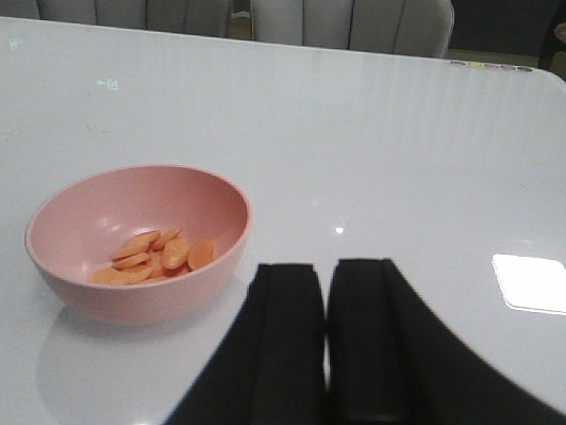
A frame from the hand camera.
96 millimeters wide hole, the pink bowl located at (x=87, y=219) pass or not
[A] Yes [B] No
[B] No
